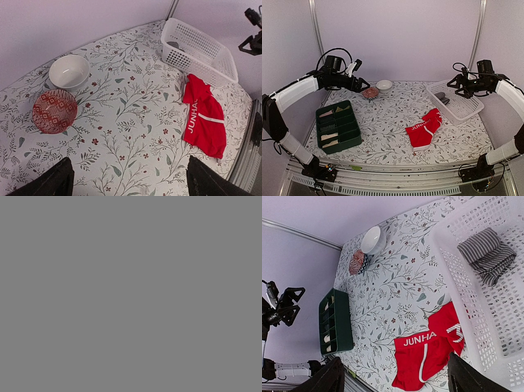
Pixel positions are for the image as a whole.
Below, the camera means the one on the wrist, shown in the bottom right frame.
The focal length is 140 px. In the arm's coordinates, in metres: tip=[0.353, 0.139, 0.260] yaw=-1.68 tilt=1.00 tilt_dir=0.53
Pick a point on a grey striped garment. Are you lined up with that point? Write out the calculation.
Grey striped garment: at (486, 255)
Where the gripper would land if it went straight down: (471, 339)
Gap right in the image ≈ 0.073 m
Gap up in the image ≈ 0.170 m
Image right, in the arm's axes = (cos(yaw), sin(yaw)) = (cos(-1.68), sin(-1.68)) = (-0.109, -0.994)
Image up, in the arm's axes = (-sin(yaw), cos(yaw)) = (0.994, -0.109)
Move = gap right × image right + gap up × image up = 0.073 × (-0.109, -0.994) + 0.170 × (0.994, -0.109) = (0.161, -0.091) m
Goal = tip + move = (0.353, 0.139) + (0.161, -0.091) = (0.514, 0.048) m
Length of the move = √(0.161² + (-0.091)²) = 0.185 m
Lined up (within 0.02 m)? 0.185 ≥ 0.02, so no
